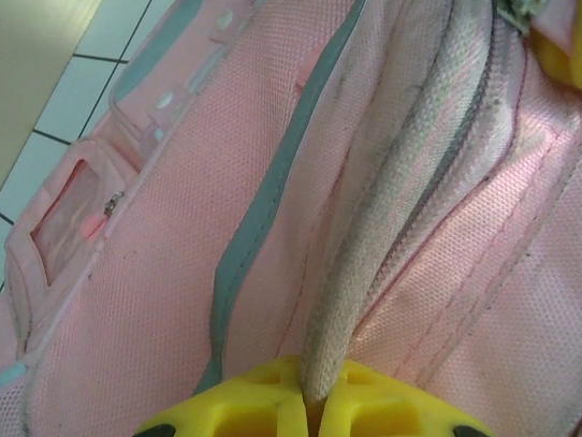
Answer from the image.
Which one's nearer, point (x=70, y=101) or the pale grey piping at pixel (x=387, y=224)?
The pale grey piping at pixel (x=387, y=224) is closer.
